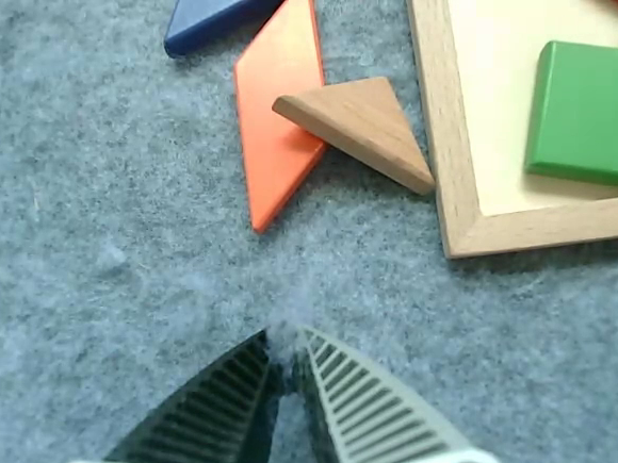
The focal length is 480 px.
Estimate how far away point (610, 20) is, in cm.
13.2
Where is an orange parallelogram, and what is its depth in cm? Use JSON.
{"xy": [278, 120], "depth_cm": 13.0}
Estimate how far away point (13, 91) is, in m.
0.148
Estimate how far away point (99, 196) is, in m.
0.142
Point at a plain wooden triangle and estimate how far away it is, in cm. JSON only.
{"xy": [356, 122], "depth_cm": 12.1}
